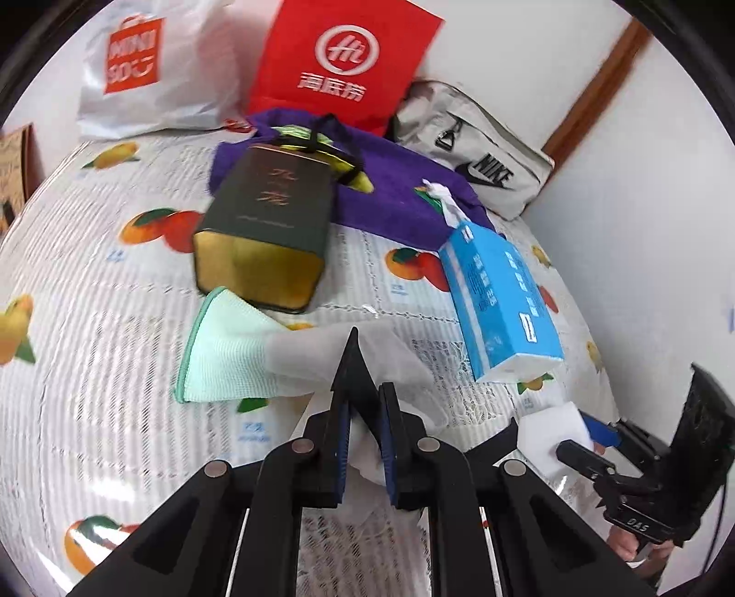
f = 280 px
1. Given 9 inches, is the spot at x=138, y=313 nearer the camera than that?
yes
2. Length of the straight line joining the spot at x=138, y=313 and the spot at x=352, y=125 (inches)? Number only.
15.9
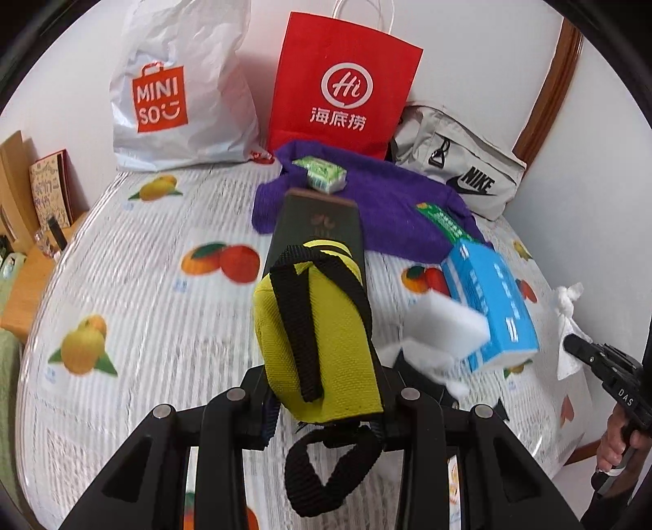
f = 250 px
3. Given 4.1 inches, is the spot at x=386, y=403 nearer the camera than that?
yes
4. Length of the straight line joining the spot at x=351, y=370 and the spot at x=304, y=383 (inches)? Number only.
0.6
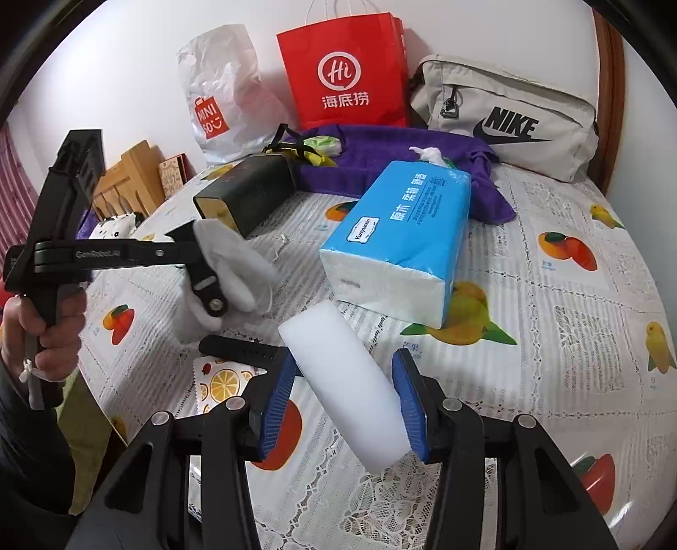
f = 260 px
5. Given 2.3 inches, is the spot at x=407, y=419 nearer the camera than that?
no
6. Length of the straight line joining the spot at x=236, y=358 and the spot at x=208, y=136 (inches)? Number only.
21.2
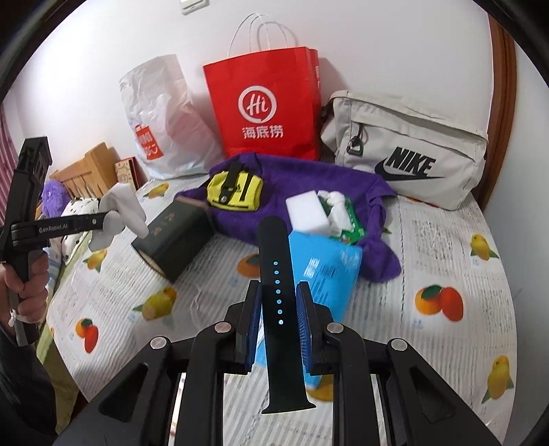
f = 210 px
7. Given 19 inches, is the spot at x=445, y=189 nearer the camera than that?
yes
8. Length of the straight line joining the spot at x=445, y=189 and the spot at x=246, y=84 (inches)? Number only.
17.7
